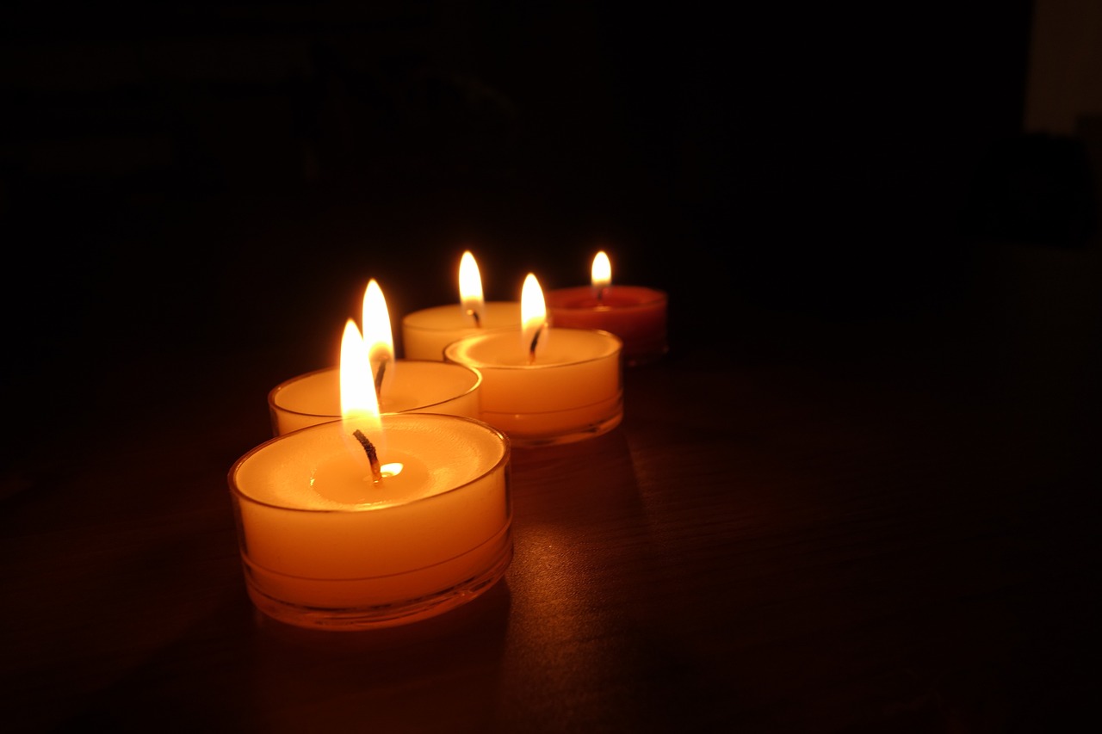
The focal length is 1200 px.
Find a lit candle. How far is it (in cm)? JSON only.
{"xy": [372, 511], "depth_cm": 15.9}
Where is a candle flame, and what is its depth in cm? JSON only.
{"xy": [359, 403], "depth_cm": 18.4}
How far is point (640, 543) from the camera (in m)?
0.179
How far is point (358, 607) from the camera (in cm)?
16.0
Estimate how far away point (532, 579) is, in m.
0.170
